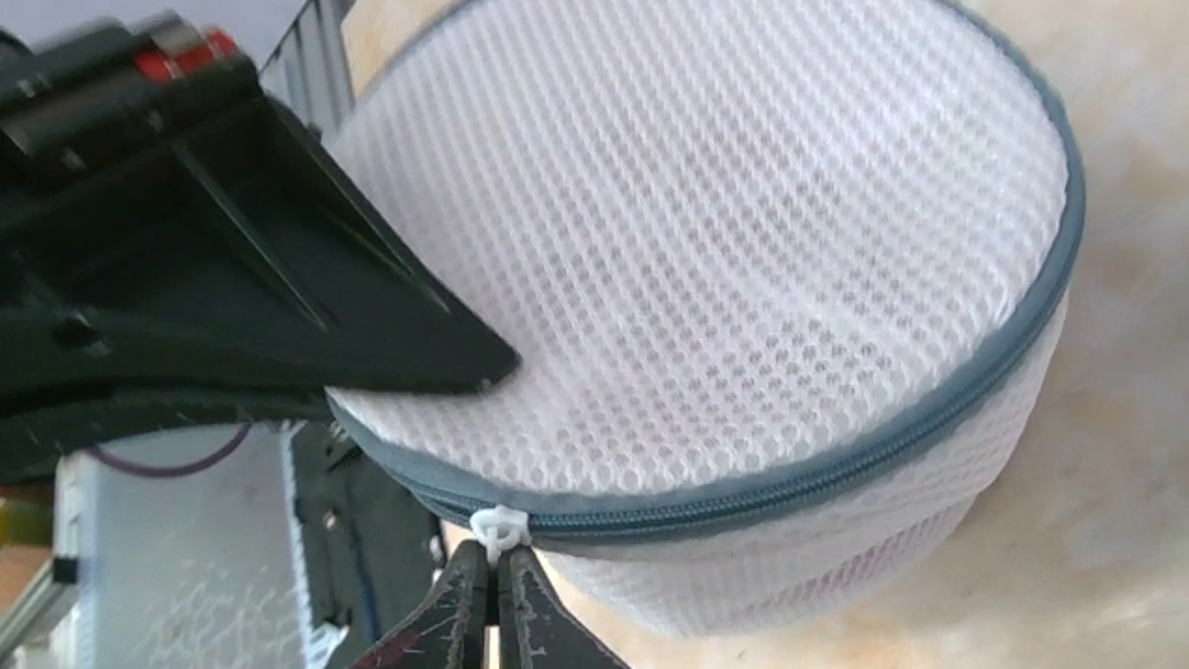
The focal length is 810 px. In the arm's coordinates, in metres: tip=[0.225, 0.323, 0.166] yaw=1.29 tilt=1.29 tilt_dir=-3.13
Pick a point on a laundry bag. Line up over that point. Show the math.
Laundry bag: at (735, 187)
Spot straight below the gripper: (849, 614)
Offset right in the picture ≈ 0.039 m (measured parallel to the ground, though from here the point appears left of the landing spot)
Offset up in the picture ≈ 0.074 m
Picture right, in the arm's axes = (cos(yaw), sin(yaw)) = (cos(1.29), sin(1.29)) = (0.277, 0.961)
Picture up, in the arm's axes = (-sin(yaw), cos(yaw)) = (-0.961, 0.277)
Move = offset right × picture right + offset up × picture up = 0.039 × (0.277, 0.961) + 0.074 × (-0.961, 0.277) = (-0.060, 0.058) m
New position = tip + move = (0.225, 0.323) + (-0.060, 0.058) = (0.165, 0.381) m
Length of the move = √((-0.060)² + 0.058²) = 0.083 m
Already lined up (within 0.02 m)? 0.083 ≥ 0.02, so no
